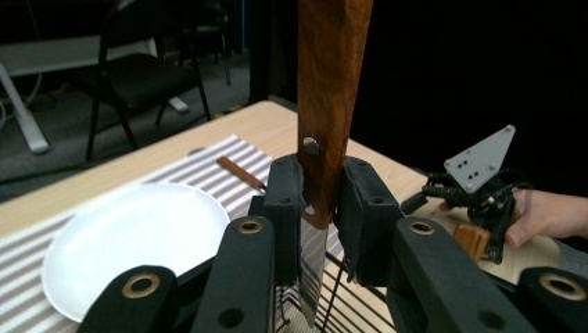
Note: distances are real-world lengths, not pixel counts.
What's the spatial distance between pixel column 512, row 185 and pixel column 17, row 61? 2.29 m
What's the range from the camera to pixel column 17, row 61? 1.65 m
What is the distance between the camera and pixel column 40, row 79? 1.72 m
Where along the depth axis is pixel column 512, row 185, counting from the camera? 0.34 m
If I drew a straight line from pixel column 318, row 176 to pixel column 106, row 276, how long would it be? 0.34 m
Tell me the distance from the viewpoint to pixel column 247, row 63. 2.54 m
